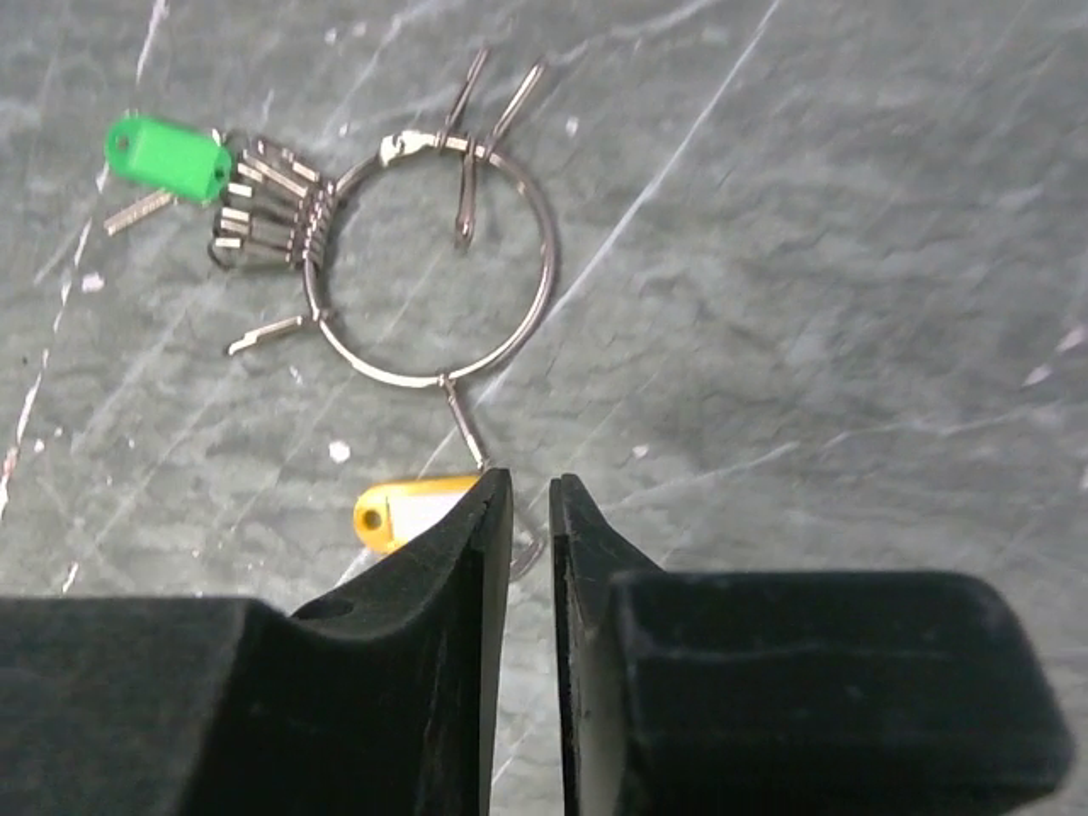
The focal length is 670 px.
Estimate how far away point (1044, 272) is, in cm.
19.6
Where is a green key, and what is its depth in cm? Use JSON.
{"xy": [167, 153], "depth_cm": 23.0}
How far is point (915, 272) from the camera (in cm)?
20.1
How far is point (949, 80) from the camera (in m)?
0.205
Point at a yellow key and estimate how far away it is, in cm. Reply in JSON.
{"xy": [410, 512], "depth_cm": 20.8}
